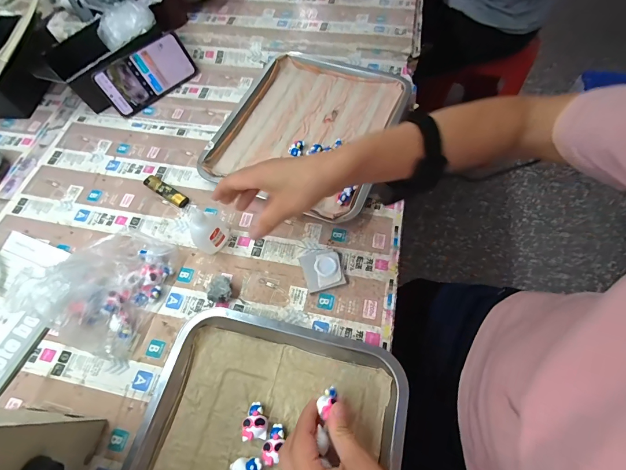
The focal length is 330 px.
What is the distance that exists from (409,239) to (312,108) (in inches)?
30.01

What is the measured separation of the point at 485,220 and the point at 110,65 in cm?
117.9

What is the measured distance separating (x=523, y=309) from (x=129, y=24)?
2.357ft

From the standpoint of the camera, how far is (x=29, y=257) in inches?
17.63

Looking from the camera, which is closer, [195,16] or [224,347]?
[224,347]

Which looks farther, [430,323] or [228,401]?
[430,323]

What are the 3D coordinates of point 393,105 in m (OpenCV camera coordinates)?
(0.132, -0.212, 0.533)

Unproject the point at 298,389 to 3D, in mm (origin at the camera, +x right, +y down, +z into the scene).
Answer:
(-16, 169, 356)

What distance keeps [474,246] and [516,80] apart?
55.4 centimetres

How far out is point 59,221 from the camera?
18.78 inches

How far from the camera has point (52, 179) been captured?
1.677 feet

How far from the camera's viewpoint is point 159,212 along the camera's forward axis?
18.81 inches

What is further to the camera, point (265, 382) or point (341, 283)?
point (341, 283)

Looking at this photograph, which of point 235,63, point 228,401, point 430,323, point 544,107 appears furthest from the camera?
point 235,63

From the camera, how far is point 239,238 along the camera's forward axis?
0.454m

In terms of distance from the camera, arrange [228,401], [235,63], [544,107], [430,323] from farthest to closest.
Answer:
[235,63] > [430,323] > [228,401] > [544,107]

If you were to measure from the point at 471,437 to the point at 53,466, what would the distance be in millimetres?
429

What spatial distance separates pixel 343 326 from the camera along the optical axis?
389 millimetres

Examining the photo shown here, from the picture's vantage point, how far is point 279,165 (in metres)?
0.324

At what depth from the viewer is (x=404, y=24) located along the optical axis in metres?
0.591

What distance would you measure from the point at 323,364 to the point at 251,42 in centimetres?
57.6

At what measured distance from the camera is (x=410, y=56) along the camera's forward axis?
564 mm

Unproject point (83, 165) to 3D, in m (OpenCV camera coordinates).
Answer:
(-0.369, -0.111, 0.523)
